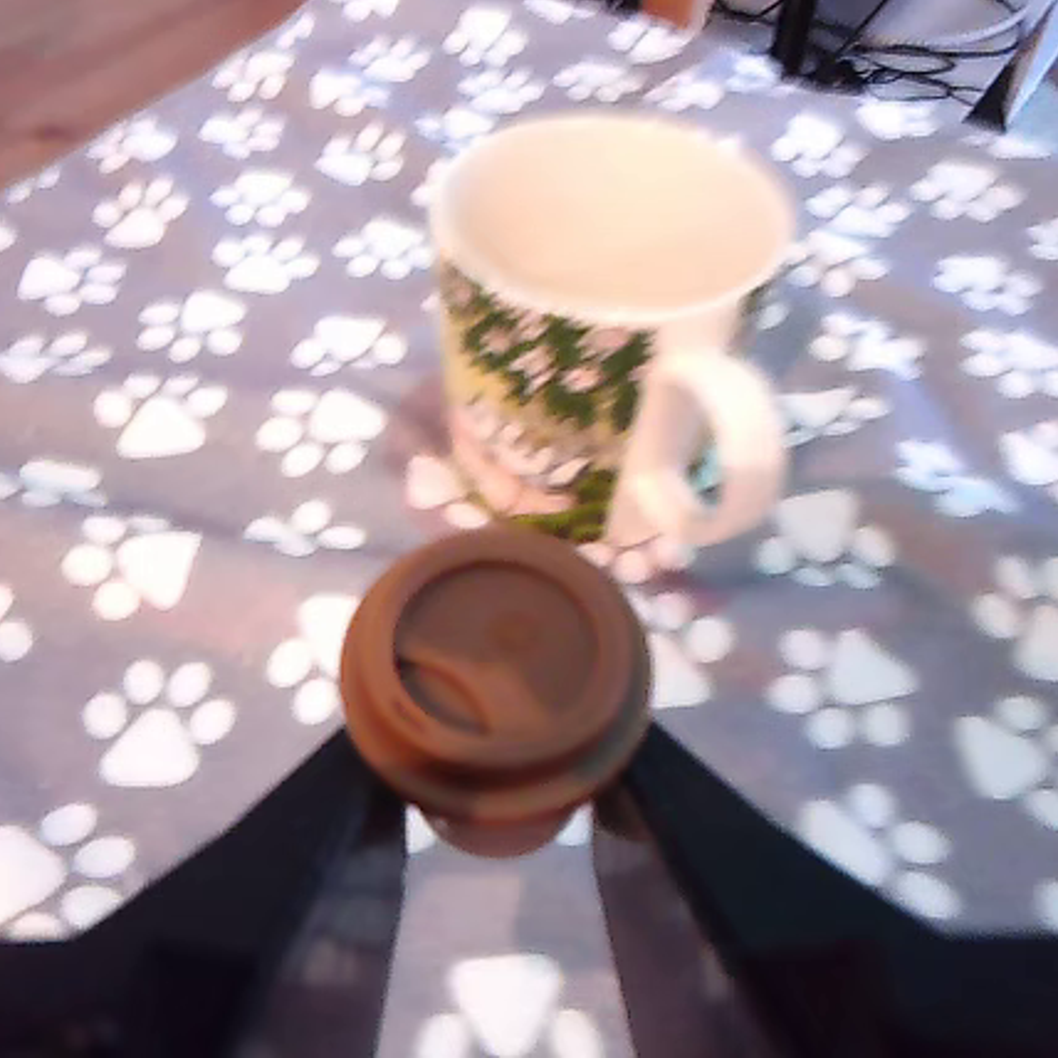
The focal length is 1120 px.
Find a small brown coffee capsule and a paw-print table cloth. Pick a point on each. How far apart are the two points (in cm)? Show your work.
Small brown coffee capsule: at (498, 651), depth ≈ 10.4 cm
Paw-print table cloth: at (30, 512), depth ≈ 26.8 cm
Difference in the image plane ≈ 10.2 cm
Depth difference = 26.8 - 10.4 = 16.4 cm
Distance = sqrt(difference in the image plane^2 + depth difference^2) = sqrt(10.2^2 + 16.4^2) = 19.3 cm
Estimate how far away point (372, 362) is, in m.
0.323
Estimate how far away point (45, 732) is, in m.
0.242
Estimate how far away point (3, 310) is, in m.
0.336
